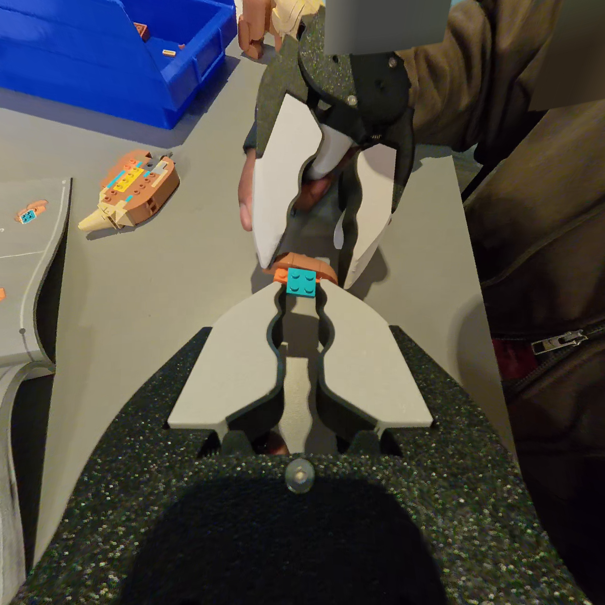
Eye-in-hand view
<question>What's the depth to the surface at (159, 14)? No need to be exact. Use a full sentence.</question>
<answer>From where the picture was taken, the surface at (159, 14) is about 0.34 metres away.</answer>
<question>What's the depth to the surface at (584, 537)? No need to be exact. Use a full sentence.</question>
<answer>From where the picture was taken, the surface at (584, 537) is about 0.20 metres away.</answer>
<question>What's the depth to the surface at (467, 356)? No need to be exact. Use a full sentence.</question>
<answer>From where the picture was taken, the surface at (467, 356) is about 0.21 metres away.</answer>
<question>What's the depth to the surface at (316, 17)? No need to be exact. Use a full sentence.</question>
<answer>From where the picture was taken, the surface at (316, 17) is about 0.14 metres away.</answer>
<question>What's the depth to the surface at (366, 379)? No need to be exact. Use a full sentence.</question>
<answer>From where the picture was taken, the surface at (366, 379) is about 0.07 metres away.</answer>
